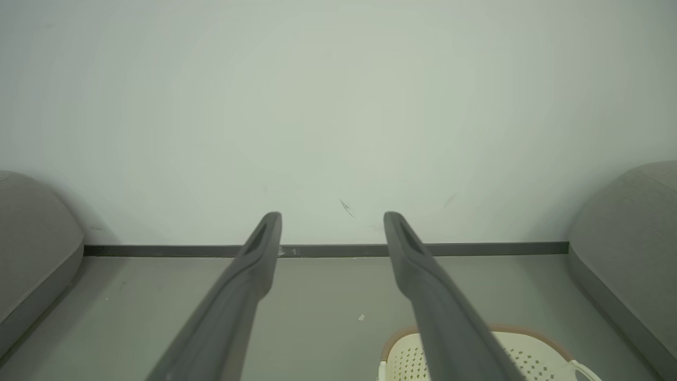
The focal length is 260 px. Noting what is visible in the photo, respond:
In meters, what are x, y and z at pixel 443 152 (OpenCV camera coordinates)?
(0.211, -0.103, 0.526)

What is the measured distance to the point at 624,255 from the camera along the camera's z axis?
48.8cm

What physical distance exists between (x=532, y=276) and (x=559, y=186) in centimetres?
23.1

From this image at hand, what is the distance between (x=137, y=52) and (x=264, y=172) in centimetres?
30.1

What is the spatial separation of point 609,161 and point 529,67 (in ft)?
0.966

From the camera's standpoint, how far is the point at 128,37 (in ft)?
1.350

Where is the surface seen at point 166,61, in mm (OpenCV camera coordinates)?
(-307, -247, 434)

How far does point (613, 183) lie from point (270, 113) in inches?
29.54

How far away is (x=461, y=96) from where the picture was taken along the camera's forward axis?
0.454 meters

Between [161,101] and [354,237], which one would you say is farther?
[354,237]

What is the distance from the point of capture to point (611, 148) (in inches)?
19.23

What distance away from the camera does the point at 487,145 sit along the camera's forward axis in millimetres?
510

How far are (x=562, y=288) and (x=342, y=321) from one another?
530mm

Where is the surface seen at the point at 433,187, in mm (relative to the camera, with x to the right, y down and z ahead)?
(209, -32, 576)

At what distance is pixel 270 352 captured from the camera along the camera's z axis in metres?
0.483

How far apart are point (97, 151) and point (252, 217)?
0.344 m

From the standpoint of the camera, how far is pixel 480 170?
0.546 meters

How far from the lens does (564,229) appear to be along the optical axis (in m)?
0.629

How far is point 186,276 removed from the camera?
61.7cm

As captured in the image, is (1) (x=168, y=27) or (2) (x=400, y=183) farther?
(2) (x=400, y=183)
